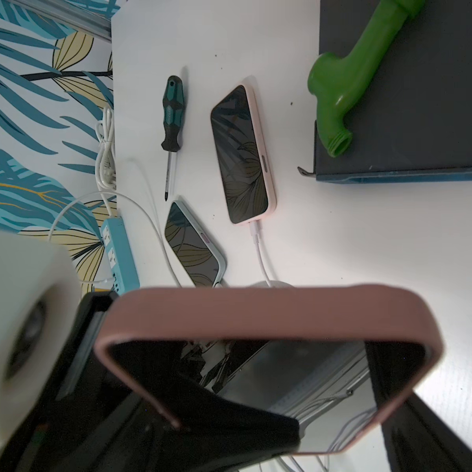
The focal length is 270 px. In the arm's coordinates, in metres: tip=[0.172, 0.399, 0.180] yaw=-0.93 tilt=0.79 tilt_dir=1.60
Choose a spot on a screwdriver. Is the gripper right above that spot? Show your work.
Screwdriver: at (173, 102)
Spot straight below the gripper: (400, 290)
Offset right in the picture ≈ -0.306 m
Offset up in the picture ≈ 0.215 m
Picture right, in the arm's axes = (cos(yaw), sin(yaw)) = (cos(-0.93), sin(-0.93)) = (0.598, -0.802)
Picture up, in the arm's axes = (-sin(yaw), cos(yaw)) = (0.802, 0.598)
Move = offset right × picture right + offset up × picture up = -0.306 × (0.598, -0.802) + 0.215 × (0.802, 0.598) = (-0.011, 0.374) m
New position = tip + move = (0.172, 0.399) + (-0.011, 0.374) = (0.161, 0.773) m
Length of the move = √((-0.011)² + 0.374²) = 0.374 m
Lined up (within 0.02 m)? 0.374 ≥ 0.02, so no
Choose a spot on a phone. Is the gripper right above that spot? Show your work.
Phone: at (236, 128)
Spot straight below the gripper: (400, 290)
Offset right in the picture ≈ -0.186 m
Offset up in the picture ≈ 0.159 m
Picture right, in the arm's axes = (cos(yaw), sin(yaw)) = (cos(-0.93), sin(-0.93)) = (0.598, -0.802)
Picture up, in the arm's axes = (-sin(yaw), cos(yaw)) = (0.802, 0.598)
Move = offset right × picture right + offset up × picture up = -0.186 × (0.598, -0.802) + 0.159 × (0.802, 0.598) = (0.016, 0.244) m
New position = tip + move = (0.172, 0.399) + (0.016, 0.244) = (0.188, 0.643) m
Length of the move = √(0.016² + 0.244²) = 0.245 m
Lined up (within 0.02 m)? 0.245 ≥ 0.02, so no
